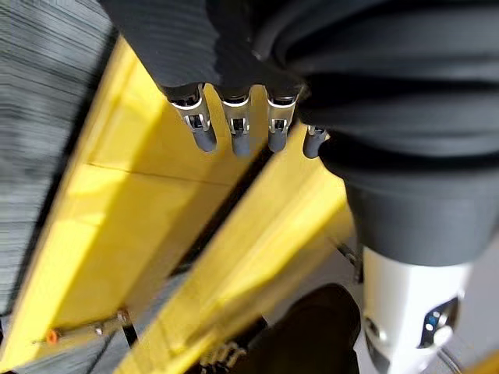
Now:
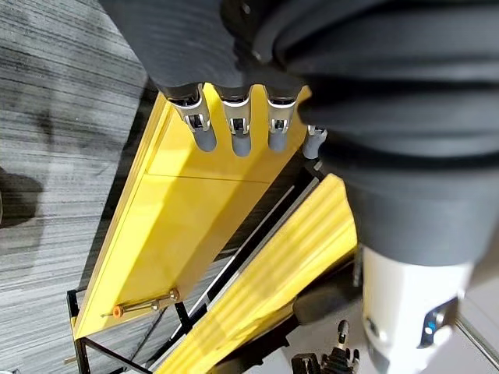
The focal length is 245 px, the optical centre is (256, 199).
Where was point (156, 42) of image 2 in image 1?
on the gripper
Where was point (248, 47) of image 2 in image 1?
on the gripper
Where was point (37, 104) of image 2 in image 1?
out of view
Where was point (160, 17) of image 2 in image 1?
on the gripper
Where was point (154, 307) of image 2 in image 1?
[98, 330]
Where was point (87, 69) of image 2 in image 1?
[27, 49]
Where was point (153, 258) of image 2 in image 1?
[98, 270]
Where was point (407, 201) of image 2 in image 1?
on the gripper
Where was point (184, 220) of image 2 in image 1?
[136, 224]
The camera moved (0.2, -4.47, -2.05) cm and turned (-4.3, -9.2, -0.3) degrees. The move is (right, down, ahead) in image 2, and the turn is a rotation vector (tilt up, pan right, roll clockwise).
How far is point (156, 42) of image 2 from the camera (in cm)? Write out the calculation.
Same point in image 1: it moves with the camera, so can't triangulate
Estimated depth: about 6.8 cm
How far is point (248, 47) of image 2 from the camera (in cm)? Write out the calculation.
Same point in image 1: it moves with the camera, so can't triangulate
Estimated depth: about 6.8 cm
